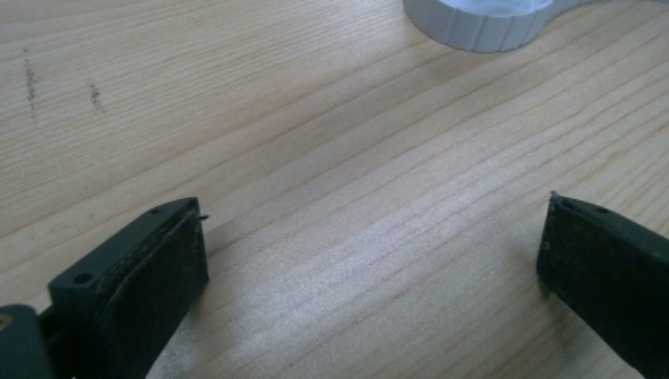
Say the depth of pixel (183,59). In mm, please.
about 132 mm
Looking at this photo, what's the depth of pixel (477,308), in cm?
about 8.9 cm
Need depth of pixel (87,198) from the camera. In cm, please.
about 10.5 cm
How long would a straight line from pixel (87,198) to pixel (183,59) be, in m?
about 0.062 m
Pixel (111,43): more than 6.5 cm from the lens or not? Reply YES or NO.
YES
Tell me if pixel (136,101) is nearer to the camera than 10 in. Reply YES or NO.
YES
